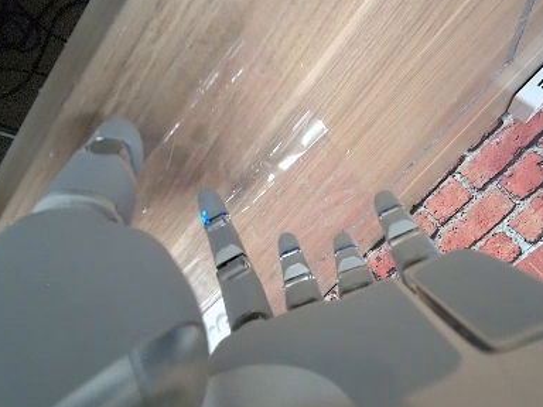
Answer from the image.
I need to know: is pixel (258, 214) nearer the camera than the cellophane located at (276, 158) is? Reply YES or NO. NO.
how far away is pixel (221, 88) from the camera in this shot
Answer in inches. 6.7 in.
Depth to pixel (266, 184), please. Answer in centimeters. 26.3 cm.
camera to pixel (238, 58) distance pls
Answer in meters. 0.167 m.
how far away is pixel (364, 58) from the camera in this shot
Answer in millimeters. 238 mm.
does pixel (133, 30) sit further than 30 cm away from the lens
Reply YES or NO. NO.
